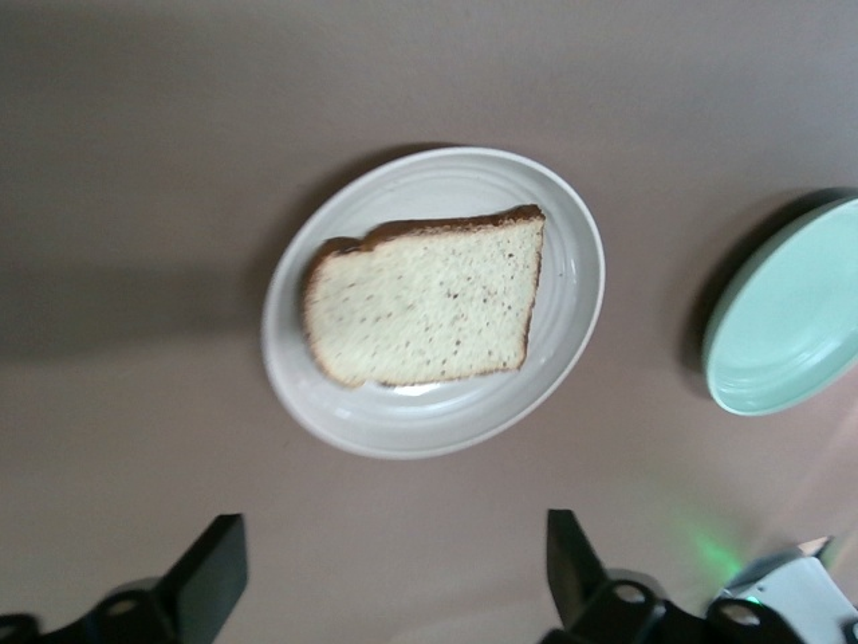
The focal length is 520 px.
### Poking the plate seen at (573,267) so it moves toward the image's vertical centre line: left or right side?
right

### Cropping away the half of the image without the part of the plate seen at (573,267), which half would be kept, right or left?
right

